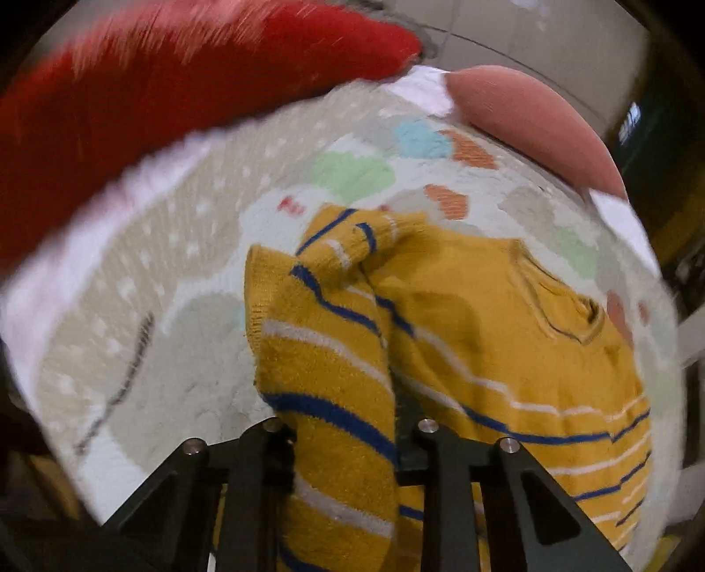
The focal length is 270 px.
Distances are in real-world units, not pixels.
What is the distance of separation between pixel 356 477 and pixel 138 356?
153 millimetres

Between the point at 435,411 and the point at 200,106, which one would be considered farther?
the point at 200,106

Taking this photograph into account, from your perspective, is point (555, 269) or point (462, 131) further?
point (462, 131)

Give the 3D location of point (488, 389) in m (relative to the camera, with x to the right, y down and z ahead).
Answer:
(0.082, 0.050, 0.136)

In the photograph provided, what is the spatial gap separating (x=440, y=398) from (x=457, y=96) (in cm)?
48.3

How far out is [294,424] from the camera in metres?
0.08

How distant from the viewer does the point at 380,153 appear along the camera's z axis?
277mm

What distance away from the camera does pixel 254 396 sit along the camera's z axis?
0.449 feet

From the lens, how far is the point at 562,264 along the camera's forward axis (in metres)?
0.23

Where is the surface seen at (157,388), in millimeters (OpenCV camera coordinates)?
(-112, 51, 125)

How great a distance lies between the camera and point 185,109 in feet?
0.70

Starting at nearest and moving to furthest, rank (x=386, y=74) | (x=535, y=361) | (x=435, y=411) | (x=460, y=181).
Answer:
(x=435, y=411) < (x=535, y=361) < (x=460, y=181) < (x=386, y=74)

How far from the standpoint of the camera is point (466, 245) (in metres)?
0.20

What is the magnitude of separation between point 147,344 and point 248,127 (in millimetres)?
294

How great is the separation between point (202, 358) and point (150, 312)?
2.22 inches

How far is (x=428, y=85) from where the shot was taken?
0.58 meters

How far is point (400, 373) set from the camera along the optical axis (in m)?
0.14

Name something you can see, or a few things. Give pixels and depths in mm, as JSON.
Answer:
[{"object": "small mustard-yellow sweater", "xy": [498, 335], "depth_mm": 155}]
